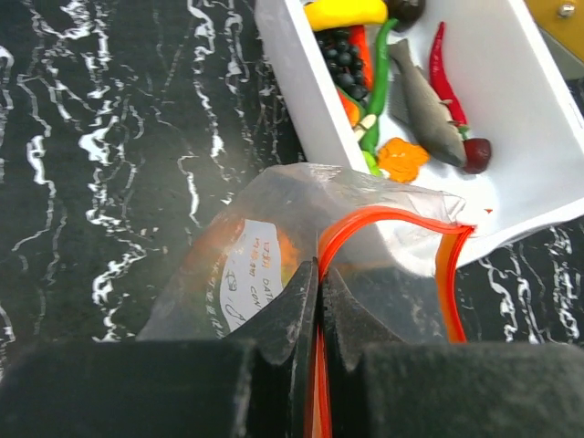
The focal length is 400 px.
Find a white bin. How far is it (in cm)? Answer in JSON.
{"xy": [543, 184], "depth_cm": 50.3}
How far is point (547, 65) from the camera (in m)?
0.471
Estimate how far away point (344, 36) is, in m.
0.514
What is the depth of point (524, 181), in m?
0.528
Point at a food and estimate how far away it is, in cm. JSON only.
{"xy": [403, 155], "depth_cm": 51.5}
